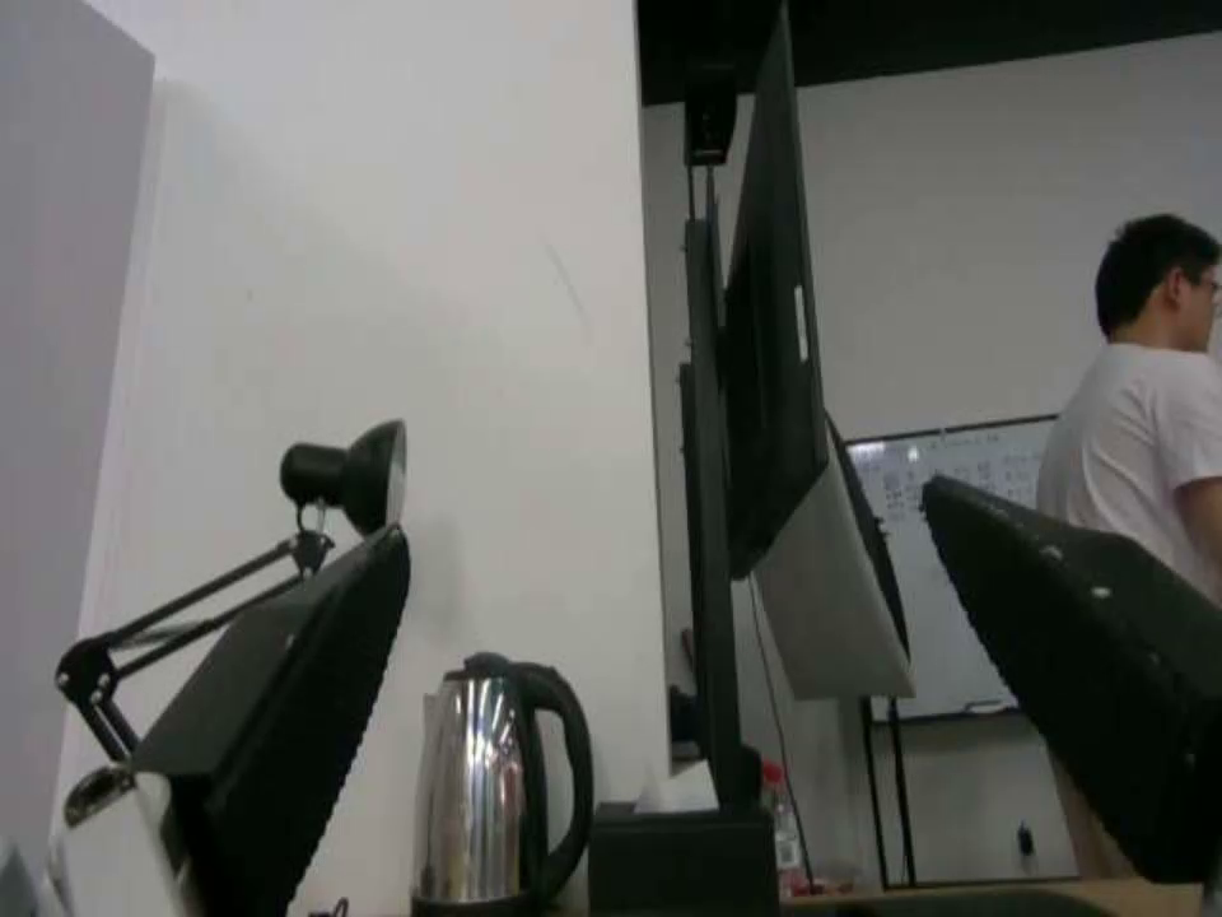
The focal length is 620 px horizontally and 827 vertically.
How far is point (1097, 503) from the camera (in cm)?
118.5
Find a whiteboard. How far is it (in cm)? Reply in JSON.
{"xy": [994, 456], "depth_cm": 261.4}
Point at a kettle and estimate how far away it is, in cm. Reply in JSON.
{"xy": [485, 861], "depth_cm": 67.1}
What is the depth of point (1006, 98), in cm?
278.2
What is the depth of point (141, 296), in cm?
97.0
